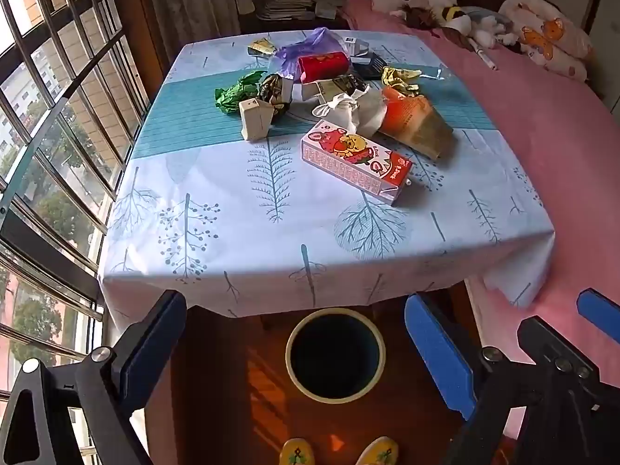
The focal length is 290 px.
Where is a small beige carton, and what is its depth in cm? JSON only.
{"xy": [256, 121], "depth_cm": 38.2}
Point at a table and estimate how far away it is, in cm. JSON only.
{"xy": [235, 234], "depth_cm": 32.6}
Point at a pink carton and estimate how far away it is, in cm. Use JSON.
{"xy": [354, 161], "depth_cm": 33.1}
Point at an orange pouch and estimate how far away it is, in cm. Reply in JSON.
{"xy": [414, 122], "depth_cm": 38.8}
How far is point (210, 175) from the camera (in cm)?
37.8
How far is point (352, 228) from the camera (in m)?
0.325
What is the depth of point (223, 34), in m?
1.054
